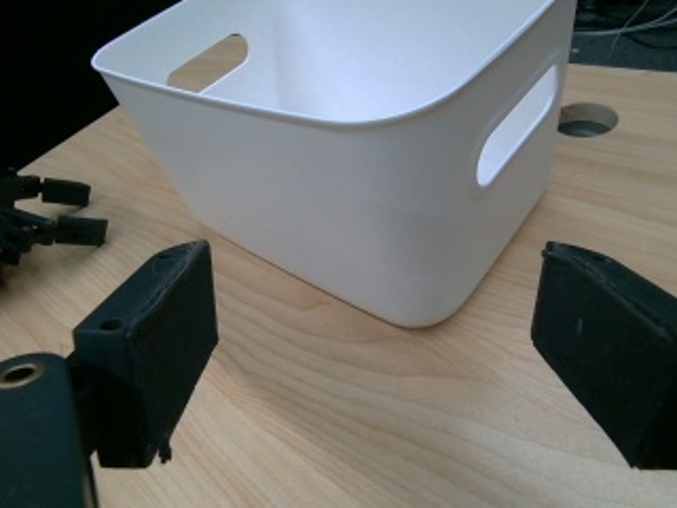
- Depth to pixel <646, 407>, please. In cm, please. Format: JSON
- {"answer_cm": 7}
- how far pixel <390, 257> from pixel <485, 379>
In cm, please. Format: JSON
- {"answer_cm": 9}
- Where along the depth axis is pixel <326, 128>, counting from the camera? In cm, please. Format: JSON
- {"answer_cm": 17}
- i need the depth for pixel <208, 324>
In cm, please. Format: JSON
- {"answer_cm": 10}
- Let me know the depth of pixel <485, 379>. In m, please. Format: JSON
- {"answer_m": 0.24}
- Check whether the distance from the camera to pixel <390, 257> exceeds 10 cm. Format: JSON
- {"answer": true}
